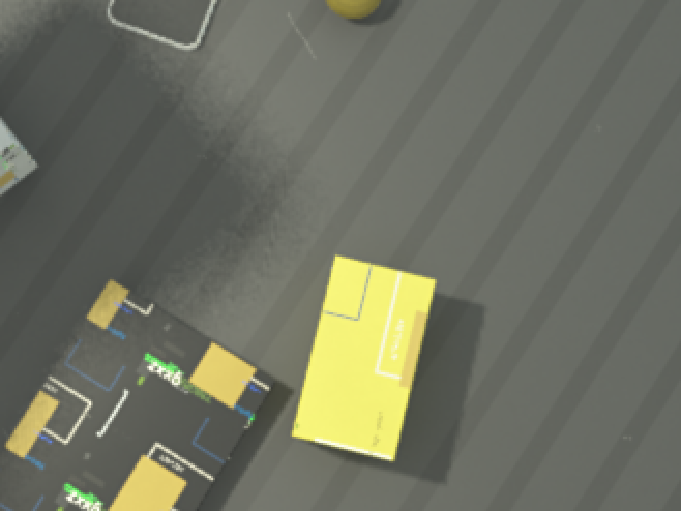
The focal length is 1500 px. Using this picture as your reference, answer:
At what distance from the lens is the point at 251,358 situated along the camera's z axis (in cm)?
105.2

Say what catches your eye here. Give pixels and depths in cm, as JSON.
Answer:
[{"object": "book", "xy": [116, 454], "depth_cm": 101.3}]

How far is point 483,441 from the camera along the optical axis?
1050 millimetres

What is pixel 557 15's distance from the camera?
1.088 metres

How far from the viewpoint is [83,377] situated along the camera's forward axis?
101.8cm

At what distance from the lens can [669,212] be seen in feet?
3.522

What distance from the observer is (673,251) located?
1070 millimetres
